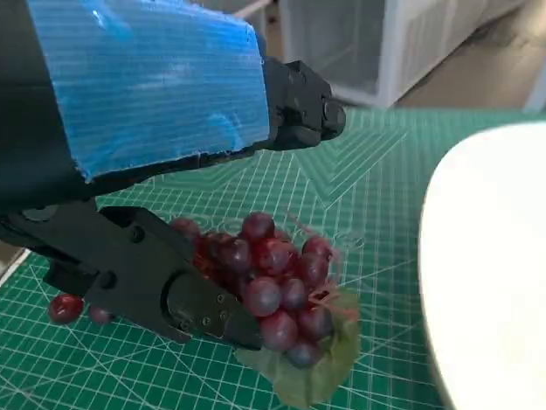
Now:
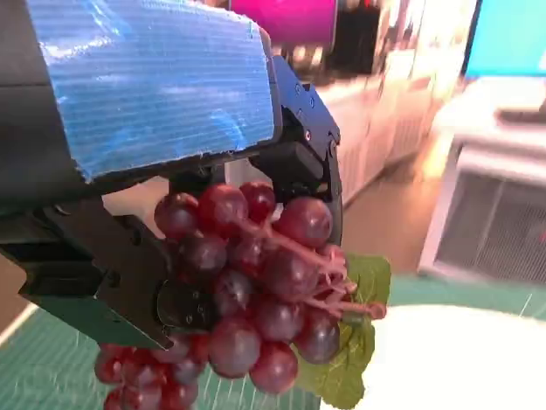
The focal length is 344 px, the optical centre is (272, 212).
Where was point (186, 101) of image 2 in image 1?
moved
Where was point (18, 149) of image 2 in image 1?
on the gripper
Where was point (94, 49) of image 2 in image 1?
moved
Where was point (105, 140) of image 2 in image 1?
on the gripper
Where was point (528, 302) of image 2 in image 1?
out of view
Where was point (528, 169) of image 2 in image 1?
out of view
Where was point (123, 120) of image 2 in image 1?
on the gripper
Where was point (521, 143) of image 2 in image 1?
out of view
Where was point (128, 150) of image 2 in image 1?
on the gripper
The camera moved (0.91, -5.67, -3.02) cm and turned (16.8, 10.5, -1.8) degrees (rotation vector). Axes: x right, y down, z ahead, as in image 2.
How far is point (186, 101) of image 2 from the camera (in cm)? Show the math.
In image 1: it moved, so can't triangulate
Depth ≈ 6.0 cm
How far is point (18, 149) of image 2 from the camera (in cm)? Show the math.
In image 1: it moves with the camera, so can't triangulate
Depth ≈ 4.6 cm
